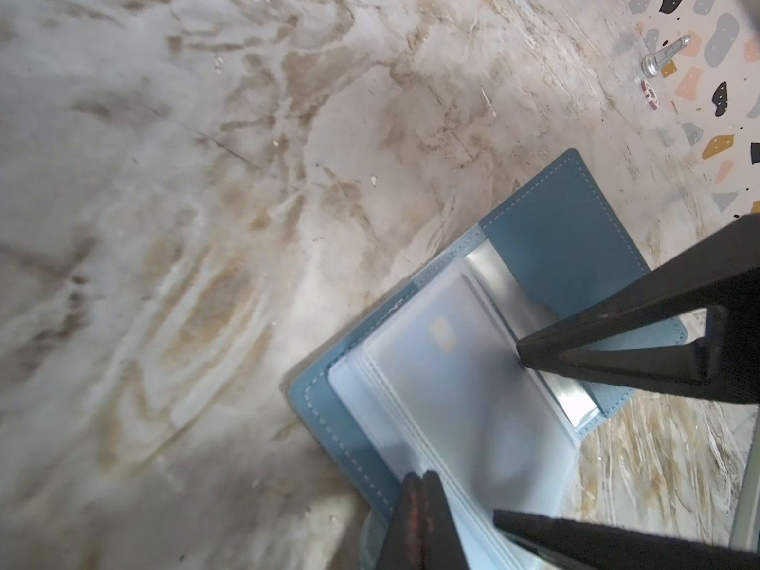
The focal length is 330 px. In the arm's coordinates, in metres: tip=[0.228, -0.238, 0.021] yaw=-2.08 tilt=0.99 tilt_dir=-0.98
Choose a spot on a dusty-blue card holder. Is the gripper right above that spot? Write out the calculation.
Dusty-blue card holder: at (566, 212)
Where the gripper would land: (403, 486)
Gap right in the picture ≈ 0.060 m
Gap up in the picture ≈ 0.099 m
Picture right, in the arm's axes = (cos(yaw), sin(yaw)) = (cos(-2.08), sin(-2.08)) = (-0.487, -0.873)
Picture up, in the arm's axes = (-sin(yaw), cos(yaw)) = (0.873, -0.487)
Move = gap right × picture right + gap up × picture up = 0.060 × (-0.487, -0.873) + 0.099 × (0.873, -0.487) = (0.057, -0.101) m
New position = tip + move = (0.228, -0.238) + (0.057, -0.101) = (0.285, -0.339) m
Distance to move = √(0.057² + (-0.101)²) = 0.116 m
Lined up (within 0.02 m)? 0.116 ≥ 0.02, so no
